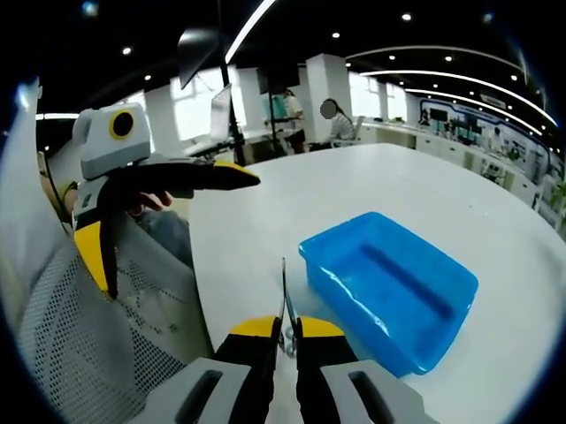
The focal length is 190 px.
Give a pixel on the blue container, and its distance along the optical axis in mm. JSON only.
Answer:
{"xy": [389, 287], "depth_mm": 182}

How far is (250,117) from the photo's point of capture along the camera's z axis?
3.55 metres

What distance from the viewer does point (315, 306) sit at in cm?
18.3

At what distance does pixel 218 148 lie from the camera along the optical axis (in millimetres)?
627

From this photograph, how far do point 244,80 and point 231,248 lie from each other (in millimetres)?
4382

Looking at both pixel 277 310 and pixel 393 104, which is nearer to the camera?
pixel 277 310

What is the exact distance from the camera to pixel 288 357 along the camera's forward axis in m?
0.14

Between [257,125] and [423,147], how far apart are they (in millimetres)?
3321

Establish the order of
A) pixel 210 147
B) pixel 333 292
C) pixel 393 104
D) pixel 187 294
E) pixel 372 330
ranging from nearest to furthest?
pixel 372 330, pixel 333 292, pixel 187 294, pixel 210 147, pixel 393 104

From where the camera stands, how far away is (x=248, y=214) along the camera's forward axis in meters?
0.37

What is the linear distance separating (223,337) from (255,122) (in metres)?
4.30

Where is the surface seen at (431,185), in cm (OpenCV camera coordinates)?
(42.7, -12.3, 41.3)

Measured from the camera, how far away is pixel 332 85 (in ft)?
9.74

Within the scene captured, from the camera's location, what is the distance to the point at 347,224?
0.694 feet

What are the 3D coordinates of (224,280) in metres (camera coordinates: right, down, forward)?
(-0.079, 0.069, 0.224)

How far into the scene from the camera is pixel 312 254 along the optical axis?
0.18 meters

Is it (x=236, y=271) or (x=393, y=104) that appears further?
(x=393, y=104)

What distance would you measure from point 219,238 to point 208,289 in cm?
11.2
